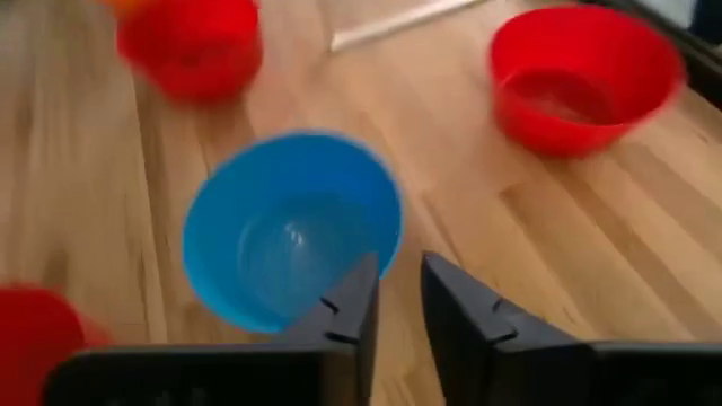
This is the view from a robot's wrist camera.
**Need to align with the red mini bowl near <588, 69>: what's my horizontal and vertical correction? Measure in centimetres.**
right by 15.9, up by 5.4

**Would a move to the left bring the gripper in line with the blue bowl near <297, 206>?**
yep

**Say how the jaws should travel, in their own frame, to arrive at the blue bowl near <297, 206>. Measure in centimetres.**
left by 5.8, down by 3.2, forward by 13.3

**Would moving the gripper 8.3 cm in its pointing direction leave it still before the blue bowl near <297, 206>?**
yep

